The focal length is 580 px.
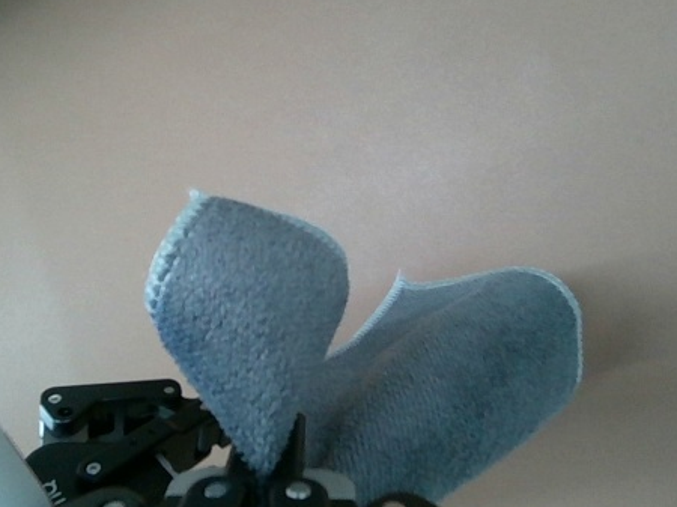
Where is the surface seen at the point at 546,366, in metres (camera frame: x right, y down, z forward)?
(0.065, 0.035, 0.186)

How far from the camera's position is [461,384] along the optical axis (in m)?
0.17

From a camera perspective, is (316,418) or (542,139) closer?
(316,418)

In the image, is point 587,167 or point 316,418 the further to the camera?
point 587,167

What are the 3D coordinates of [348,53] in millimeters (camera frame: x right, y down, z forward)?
(7, -147, 422)

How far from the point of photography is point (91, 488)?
0.711 feet

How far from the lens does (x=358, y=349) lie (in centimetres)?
18.4

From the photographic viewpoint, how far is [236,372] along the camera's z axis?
12.9 centimetres

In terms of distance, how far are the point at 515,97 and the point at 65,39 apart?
0.39 meters

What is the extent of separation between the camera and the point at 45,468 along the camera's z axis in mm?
219

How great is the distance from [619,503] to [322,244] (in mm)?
340

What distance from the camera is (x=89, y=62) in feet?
1.62

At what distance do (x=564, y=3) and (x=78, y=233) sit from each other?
16.71 inches

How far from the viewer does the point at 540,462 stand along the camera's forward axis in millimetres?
397

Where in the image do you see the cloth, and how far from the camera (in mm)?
(461, 385), 172 mm

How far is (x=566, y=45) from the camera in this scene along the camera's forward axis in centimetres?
37.7

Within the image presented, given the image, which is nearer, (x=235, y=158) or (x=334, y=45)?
(x=334, y=45)

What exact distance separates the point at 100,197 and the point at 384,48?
0.27 meters
